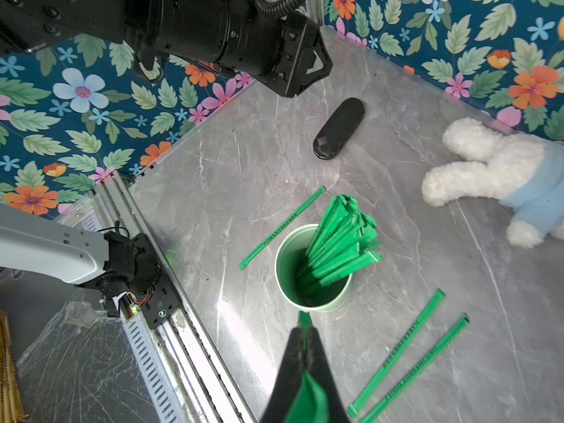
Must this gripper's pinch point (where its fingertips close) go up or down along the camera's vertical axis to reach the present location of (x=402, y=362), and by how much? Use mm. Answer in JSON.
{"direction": "down", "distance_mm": 179}

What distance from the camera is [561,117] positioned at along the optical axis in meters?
0.382

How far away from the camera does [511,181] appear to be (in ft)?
1.124

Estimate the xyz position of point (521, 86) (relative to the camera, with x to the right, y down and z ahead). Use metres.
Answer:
(0.443, -0.215, 0.402)

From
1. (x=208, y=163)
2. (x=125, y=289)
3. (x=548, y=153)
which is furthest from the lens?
(x=208, y=163)

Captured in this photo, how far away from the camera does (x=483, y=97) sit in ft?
1.533

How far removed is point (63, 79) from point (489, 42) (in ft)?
2.715

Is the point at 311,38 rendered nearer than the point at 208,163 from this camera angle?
Yes

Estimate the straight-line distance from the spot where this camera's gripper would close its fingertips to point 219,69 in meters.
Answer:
0.204

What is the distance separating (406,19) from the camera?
500 millimetres

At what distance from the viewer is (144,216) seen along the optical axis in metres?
0.611

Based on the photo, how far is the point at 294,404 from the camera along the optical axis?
62 mm

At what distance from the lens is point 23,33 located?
13.4 cm

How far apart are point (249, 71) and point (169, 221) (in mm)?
459

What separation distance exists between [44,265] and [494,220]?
2.324 feet

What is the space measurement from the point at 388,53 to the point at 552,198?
47.0cm

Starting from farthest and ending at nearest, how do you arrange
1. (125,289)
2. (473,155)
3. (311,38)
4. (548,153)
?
(125,289) > (473,155) > (548,153) > (311,38)

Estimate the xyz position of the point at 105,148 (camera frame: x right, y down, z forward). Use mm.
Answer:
(-451, -152, 639)

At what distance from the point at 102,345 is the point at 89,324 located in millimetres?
55

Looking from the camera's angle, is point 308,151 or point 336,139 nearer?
point 336,139

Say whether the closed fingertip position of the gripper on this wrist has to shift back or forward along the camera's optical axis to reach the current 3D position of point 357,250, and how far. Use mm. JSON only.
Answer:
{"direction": "forward", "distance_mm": 167}

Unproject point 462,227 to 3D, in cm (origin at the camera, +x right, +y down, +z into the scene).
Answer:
(33.7, 2.7, 42.2)

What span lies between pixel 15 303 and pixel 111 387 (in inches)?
13.18

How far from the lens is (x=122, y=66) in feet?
1.795

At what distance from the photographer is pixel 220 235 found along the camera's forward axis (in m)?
0.538

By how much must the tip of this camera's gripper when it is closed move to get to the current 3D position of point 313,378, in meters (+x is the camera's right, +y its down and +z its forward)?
(0.002, -0.004, -0.028)
